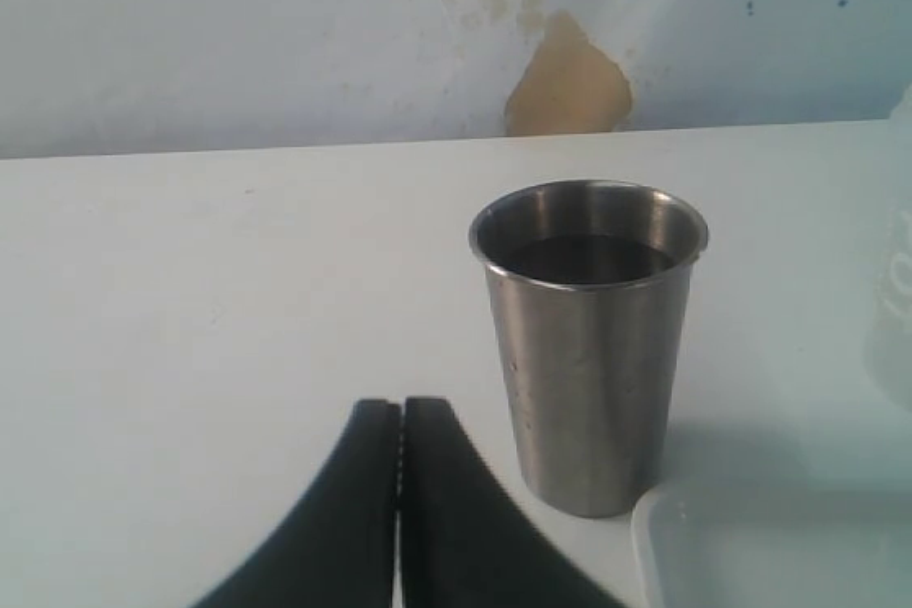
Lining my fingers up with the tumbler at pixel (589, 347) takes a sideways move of seventy-two millimetres right.
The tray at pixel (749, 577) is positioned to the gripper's right.
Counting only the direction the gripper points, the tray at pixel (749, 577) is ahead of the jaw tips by one hundred forty-four millimetres.
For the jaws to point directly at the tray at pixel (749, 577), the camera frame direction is down.
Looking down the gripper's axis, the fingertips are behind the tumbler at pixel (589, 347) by one hundred fifty-eight millimetres.
